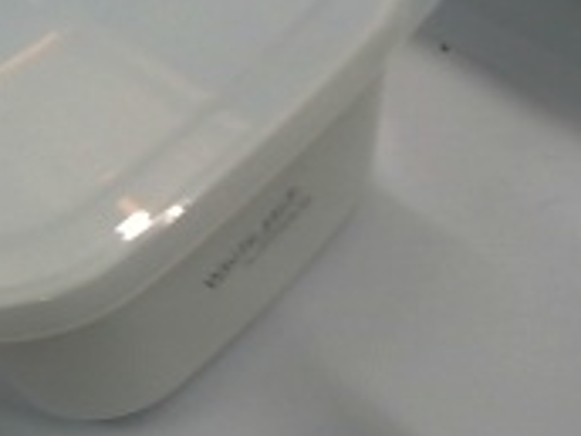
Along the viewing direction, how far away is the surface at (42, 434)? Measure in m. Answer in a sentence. It's roughly 0.158m from the lens.
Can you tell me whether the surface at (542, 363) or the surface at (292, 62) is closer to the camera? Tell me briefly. Closer: the surface at (292, 62)
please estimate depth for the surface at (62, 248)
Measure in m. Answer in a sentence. The camera is 0.111m from the surface at (62, 248).
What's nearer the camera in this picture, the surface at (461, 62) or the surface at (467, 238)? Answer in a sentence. The surface at (467, 238) is in front.
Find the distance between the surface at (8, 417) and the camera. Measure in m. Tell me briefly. Around 0.160m.
